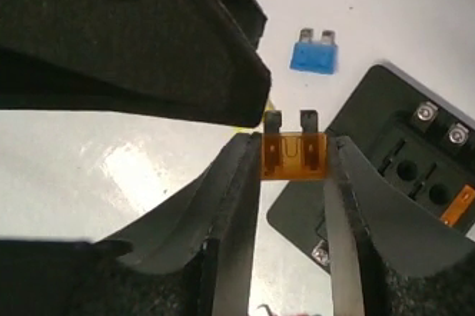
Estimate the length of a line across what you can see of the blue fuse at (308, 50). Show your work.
Actual span ≈ 1.9 cm
Edge pixels: (293, 49), (336, 53)
Span in pixels = √((336 − 293)² + (53 − 49)²) = 43 px
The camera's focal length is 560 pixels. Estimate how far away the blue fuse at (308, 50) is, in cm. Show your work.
Distance from the camera = focal length × actual span ÷ span in pixels = 560 × 1.9 ÷ 43 = 24.7 cm
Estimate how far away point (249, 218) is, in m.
0.109
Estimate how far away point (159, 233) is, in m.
0.081
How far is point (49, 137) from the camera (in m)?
0.286
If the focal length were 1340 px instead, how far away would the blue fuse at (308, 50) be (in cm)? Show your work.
Distance from the camera = focal length × actual span ÷ span in pixels = 1340 × 1.9 ÷ 43 = 59.2 cm
